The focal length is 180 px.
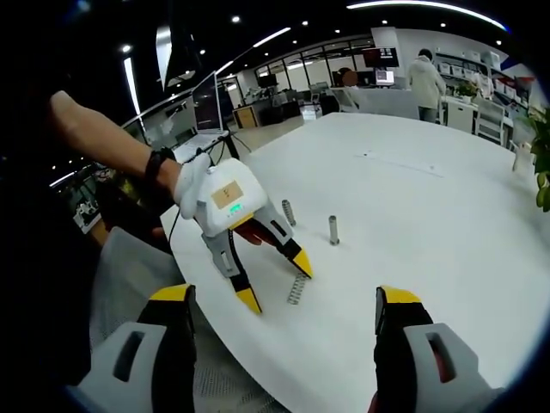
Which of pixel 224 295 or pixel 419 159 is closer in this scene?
pixel 224 295

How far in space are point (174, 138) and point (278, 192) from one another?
20.021 ft

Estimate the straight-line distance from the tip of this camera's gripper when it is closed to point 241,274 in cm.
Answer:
10.4

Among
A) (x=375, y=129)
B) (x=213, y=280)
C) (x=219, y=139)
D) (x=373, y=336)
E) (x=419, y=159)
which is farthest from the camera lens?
(x=375, y=129)

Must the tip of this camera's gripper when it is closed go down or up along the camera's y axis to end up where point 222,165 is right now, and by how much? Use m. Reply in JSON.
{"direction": "up", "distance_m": 0.104}

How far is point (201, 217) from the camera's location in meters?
0.162

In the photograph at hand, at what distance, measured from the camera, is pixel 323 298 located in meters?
0.231

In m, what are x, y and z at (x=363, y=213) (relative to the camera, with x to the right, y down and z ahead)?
(0.158, 0.006, 0.332)

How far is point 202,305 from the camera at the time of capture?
0.263 m

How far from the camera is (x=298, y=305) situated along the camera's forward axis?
232 millimetres

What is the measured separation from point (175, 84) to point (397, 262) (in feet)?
22.004

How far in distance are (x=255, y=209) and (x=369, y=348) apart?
0.213 meters

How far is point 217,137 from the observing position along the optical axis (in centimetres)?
58.9

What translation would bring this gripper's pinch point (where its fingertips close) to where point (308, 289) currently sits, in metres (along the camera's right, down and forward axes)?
(0.035, 0.054, 0.122)

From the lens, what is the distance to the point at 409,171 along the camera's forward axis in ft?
1.286

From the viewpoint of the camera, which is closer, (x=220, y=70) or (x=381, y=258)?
(x=381, y=258)

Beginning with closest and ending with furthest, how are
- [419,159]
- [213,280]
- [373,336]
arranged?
[373,336]
[213,280]
[419,159]

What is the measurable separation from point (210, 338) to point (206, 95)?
0.761m

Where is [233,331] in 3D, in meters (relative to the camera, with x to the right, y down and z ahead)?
(-0.072, 0.178, 0.218)

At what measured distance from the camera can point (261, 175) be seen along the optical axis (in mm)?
574

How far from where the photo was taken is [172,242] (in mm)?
430

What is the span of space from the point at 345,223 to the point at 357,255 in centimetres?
7.7

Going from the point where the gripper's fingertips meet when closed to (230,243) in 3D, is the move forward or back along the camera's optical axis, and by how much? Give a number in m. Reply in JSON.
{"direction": "forward", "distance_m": 0.087}

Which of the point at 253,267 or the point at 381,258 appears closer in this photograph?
the point at 381,258

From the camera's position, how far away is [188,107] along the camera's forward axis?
4762mm

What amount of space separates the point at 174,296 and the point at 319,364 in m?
0.189

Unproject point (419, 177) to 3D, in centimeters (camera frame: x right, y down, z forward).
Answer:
(35.1, -8.4, 36.2)
